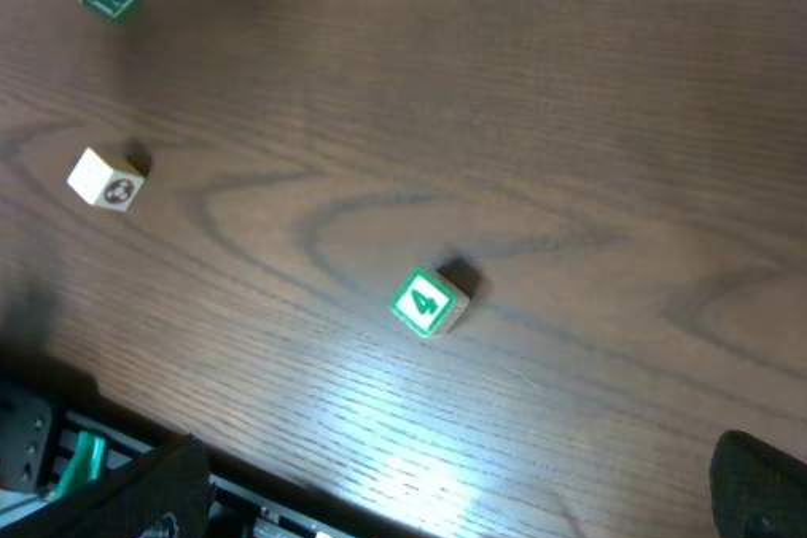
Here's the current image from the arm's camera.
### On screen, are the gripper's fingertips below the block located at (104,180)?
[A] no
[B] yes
B

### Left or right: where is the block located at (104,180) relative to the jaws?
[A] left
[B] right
A

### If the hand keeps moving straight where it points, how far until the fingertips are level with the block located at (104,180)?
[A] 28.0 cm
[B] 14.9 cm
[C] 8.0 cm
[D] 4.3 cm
A

